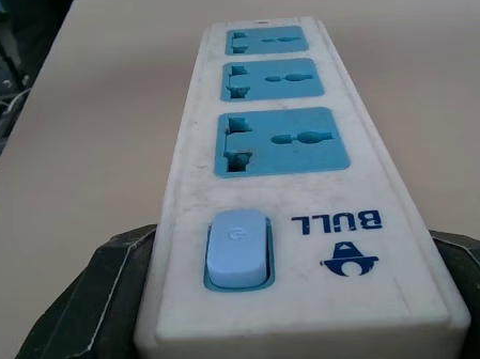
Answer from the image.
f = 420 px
- When resizing the outline of the blue switch at pixel (238, 249) to match the power strip at pixel (299, 292), would a scale factor above 1 be an error?
- no
- Set down on a tray, which would leave more free space on it, the blue switch at pixel (238, 249) or the power strip at pixel (299, 292)?
- the blue switch
